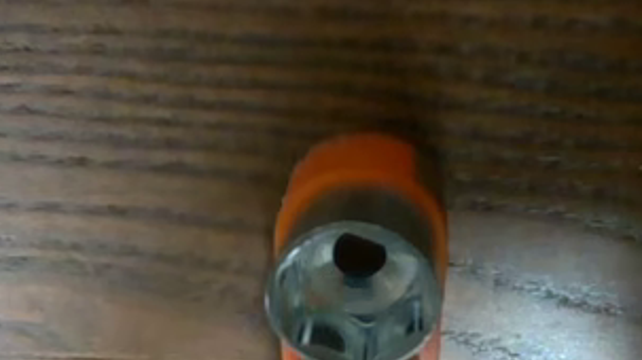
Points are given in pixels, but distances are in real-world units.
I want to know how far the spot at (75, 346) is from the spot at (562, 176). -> 0.068 m
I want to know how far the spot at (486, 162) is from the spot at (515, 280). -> 0.016 m
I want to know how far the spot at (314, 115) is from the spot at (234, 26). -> 0.013 m
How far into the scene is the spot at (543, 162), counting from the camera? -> 0.077 m
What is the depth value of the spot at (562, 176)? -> 0.078 m
